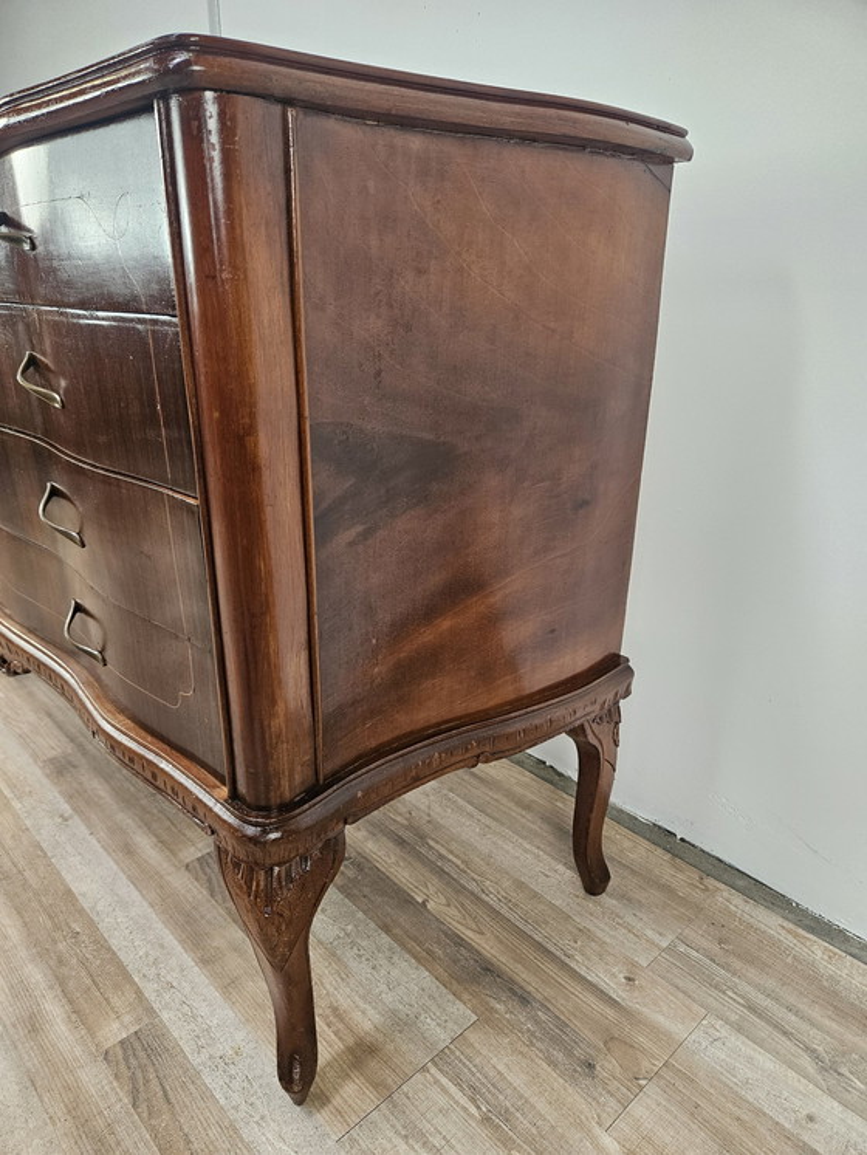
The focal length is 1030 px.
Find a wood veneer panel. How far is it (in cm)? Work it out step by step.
Location: (471, 415)
Endpoints: (448, 722), (485, 141)
Size in pixels = √((485 - 448)² + (722 - 141)²) = 582 px
True size ≈ 56.2 cm
Distance = focal length · true size / size in pixels = 1030 · 56.2 / 582 = 99.5 cm
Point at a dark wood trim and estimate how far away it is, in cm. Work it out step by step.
Location: (245, 421)
Endpoints: (220, 93), (276, 805)
Size in pixels = √((276 - 220)² + (805 - 93)²) = 714 px
True size ≈ 58.8 cm
Distance = focal length · true size / size in pixels = 1030 · 58.8 / 714 = 84.8 cm
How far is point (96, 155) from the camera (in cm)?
88.9
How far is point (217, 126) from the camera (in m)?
0.781
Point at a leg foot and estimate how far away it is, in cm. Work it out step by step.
Location: (285, 943)
Endpoints: (279, 866), (298, 1101)
Size in pixels = √((298 - 279)² + (1101 - 866)²) = 236 px
True size ≈ 23.8 cm
Distance = focal length · true size / size in pixels = 1030 · 23.8 / 236 = 103.9 cm
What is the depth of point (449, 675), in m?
1.086
